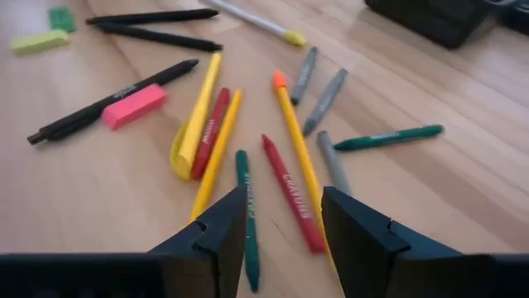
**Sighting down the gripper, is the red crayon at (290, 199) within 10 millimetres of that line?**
No

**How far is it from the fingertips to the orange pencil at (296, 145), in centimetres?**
I estimate 8.7 centimetres.

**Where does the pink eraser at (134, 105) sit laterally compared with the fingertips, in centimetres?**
About 11.1 centimetres to the left.

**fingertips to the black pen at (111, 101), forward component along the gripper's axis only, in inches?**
4.5 inches more.

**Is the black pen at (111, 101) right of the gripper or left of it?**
Easy: left.

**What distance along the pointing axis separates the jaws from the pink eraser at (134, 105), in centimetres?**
Looks like 11.2 centimetres.

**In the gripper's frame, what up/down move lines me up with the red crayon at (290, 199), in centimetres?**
Shift 3.1 centimetres down.

